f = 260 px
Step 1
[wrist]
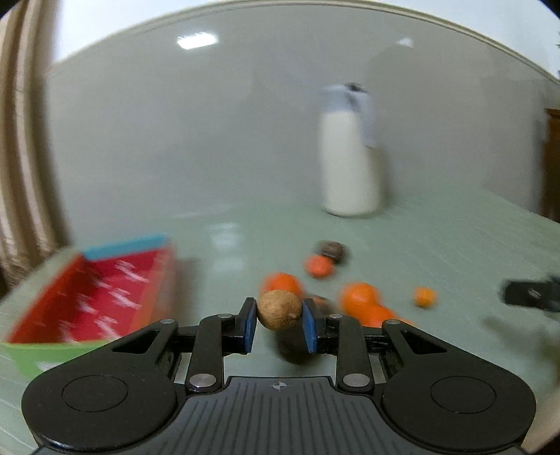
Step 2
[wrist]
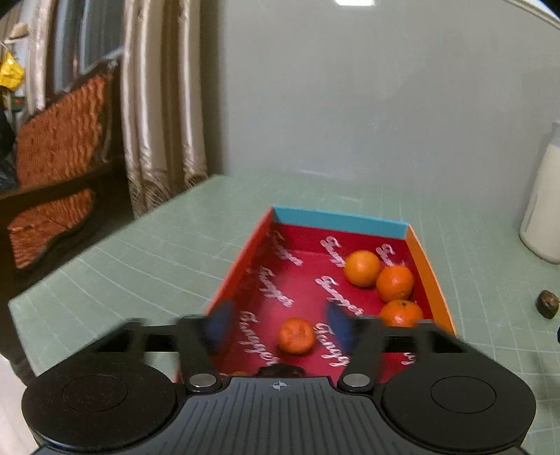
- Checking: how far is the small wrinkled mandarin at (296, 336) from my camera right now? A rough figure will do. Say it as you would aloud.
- One hundred eighty-seven millimetres.
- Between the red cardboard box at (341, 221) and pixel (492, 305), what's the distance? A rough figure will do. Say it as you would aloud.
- Two hundred eighteen millimetres.
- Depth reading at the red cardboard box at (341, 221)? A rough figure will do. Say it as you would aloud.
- Two hundred ninety-two millimetres.
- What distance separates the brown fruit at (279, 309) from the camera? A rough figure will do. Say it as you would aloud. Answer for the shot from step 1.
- One hundred thirty-one millimetres.
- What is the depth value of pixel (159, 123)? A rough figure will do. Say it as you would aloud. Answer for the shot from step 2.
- Five hundred nineteen millimetres.
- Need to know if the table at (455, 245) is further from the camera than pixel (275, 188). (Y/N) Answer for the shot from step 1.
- N.
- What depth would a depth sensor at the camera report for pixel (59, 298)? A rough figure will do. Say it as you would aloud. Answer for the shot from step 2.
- Two hundred twenty-one millimetres.
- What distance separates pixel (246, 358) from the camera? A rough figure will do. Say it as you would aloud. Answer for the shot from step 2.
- One hundred eighty-nine millimetres.
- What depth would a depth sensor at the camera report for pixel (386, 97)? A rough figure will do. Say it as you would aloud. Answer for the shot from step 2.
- Four hundred thirty millimetres.
